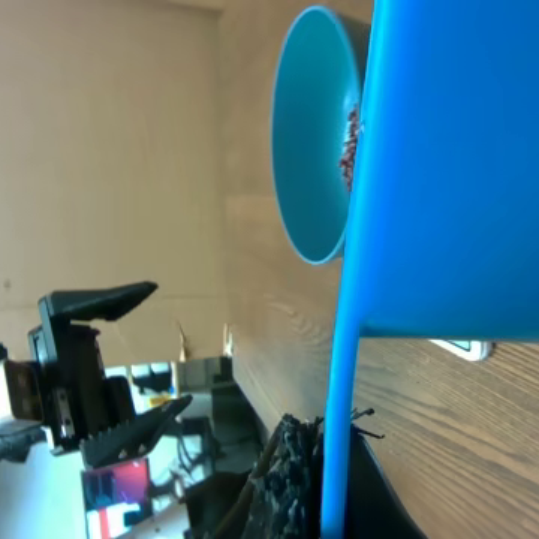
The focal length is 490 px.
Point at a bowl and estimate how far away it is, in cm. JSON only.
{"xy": [321, 69], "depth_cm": 37.0}
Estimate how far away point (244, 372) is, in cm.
103.8
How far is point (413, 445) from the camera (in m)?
0.424
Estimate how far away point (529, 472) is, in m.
0.301
